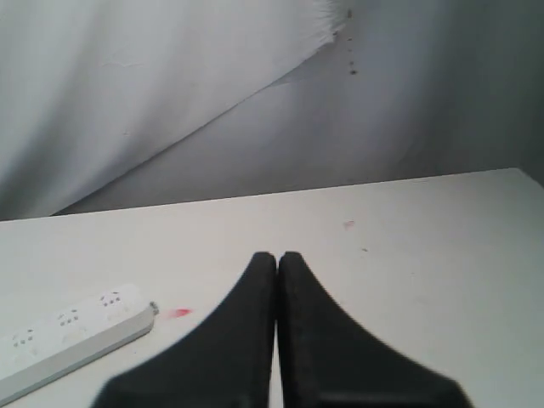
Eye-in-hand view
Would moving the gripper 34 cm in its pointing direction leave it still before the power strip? Nope.
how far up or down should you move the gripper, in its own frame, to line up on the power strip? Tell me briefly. Looks like 21 cm down.
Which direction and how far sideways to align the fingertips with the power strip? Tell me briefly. Roughly 21 cm to the left.
